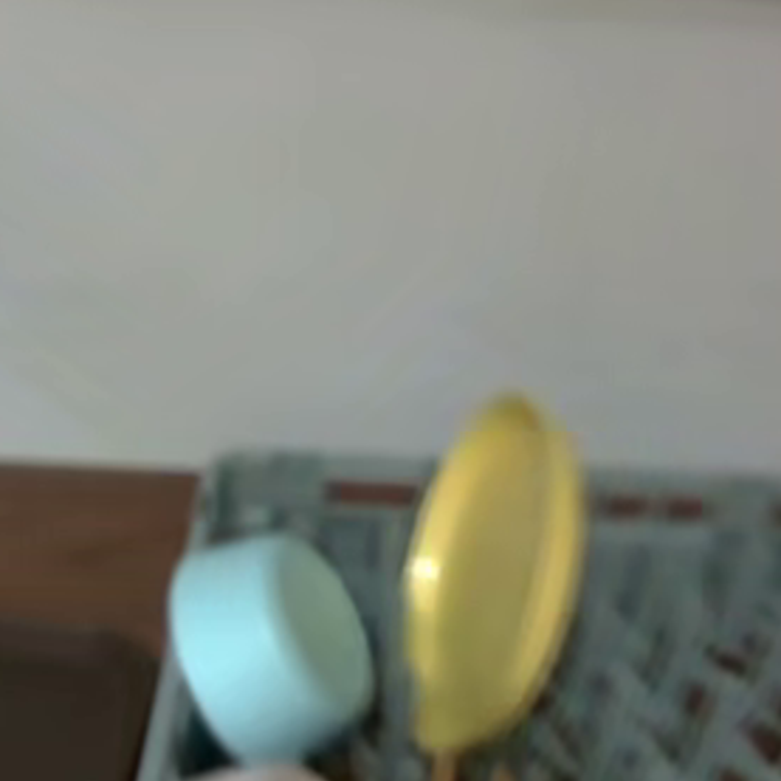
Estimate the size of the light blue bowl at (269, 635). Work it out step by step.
Actual size ≈ 10.0 cm
Opposite edges: (231, 546), (312, 747)
Size in the image = sqrt((312 - 231)^2 + (747 - 546)^2) = 217 px
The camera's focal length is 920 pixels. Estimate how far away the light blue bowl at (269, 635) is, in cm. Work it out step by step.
Distance from the camera = focal length * actual size / size in the image = 920 * 10.0 / 217 = 42.4 cm
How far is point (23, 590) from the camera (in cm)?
58.7
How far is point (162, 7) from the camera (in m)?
0.544
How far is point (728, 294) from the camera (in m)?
0.634
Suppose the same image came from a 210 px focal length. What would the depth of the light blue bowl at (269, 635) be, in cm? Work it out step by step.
Distance from the camera = focal length * actual size / size in the image = 210 * 10.0 / 217 = 9.7 cm
